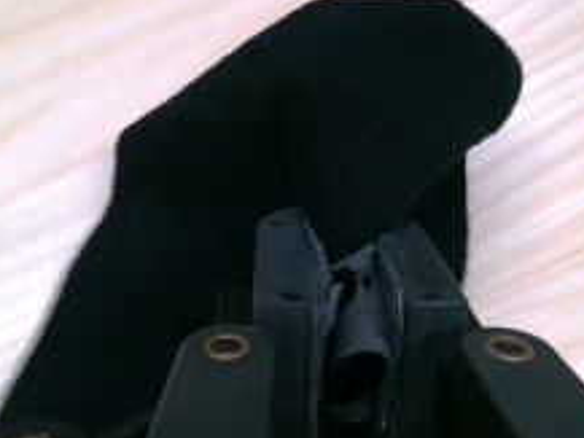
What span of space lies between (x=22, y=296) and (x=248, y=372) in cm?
9.3

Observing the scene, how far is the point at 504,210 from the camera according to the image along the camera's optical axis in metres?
0.150

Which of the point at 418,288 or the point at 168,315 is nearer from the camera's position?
the point at 418,288

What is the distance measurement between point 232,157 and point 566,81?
10.3cm

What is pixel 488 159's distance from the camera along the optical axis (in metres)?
0.155

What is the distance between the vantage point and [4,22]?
16.9cm

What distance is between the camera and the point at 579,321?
140 mm

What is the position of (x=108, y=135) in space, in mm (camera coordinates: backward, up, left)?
(-156, 22, 49)

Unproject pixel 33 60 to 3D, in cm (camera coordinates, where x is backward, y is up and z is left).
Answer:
(-16.4, 4.5, 7.3)

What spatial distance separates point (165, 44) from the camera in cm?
16.7

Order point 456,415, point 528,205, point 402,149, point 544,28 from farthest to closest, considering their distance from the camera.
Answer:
point 544,28, point 528,205, point 402,149, point 456,415

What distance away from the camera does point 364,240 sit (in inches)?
3.83

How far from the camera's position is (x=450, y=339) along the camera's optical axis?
3.15 inches

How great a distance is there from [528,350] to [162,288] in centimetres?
7.0

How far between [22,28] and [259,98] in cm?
9.3

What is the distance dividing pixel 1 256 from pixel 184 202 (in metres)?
0.054

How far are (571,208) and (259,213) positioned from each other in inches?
3.35

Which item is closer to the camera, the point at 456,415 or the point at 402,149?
the point at 456,415

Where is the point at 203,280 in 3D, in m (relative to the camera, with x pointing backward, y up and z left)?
(-0.115, -0.012, 0.018)

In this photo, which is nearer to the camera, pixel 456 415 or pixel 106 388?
pixel 456 415

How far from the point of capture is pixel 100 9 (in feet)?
0.561

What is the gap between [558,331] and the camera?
0.139 meters

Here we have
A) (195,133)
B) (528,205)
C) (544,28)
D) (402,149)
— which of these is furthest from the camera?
(544,28)
